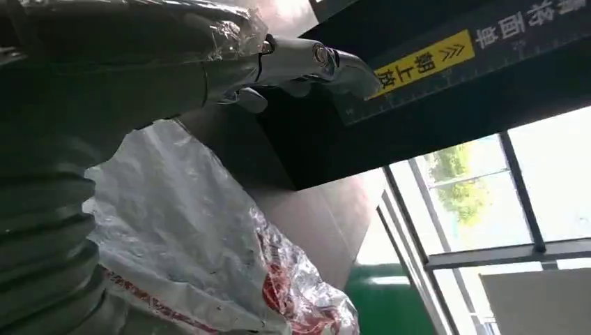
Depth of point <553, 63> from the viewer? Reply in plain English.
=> The distance from the camera to point <553, 63> comes out to 21.8 cm.
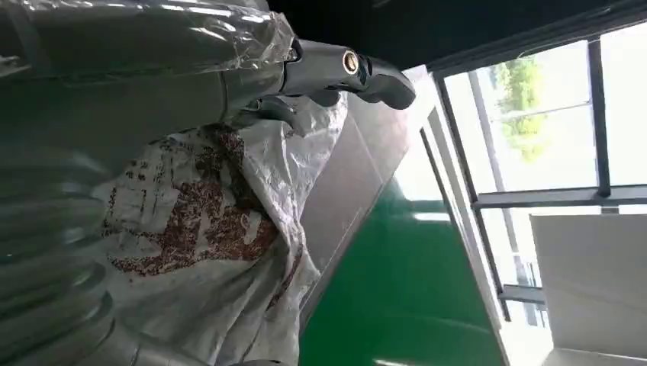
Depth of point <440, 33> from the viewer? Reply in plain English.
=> The distance from the camera to point <440, 33> comes out to 24.1 cm.
